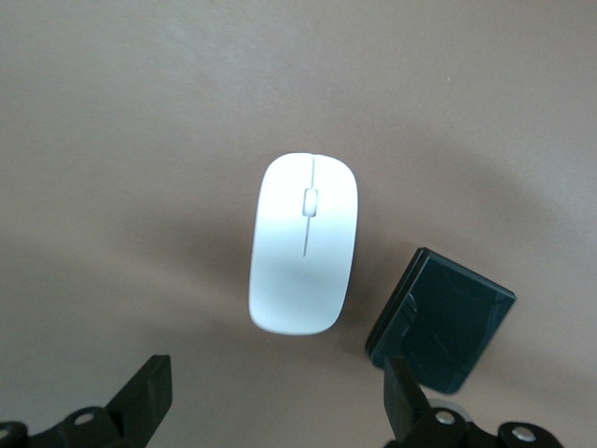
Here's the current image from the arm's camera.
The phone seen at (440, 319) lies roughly 0.126 m from the fingertips.
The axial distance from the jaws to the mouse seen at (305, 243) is 0.046 m.
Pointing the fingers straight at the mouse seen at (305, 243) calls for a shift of 0.013 m right and 0.050 m up.
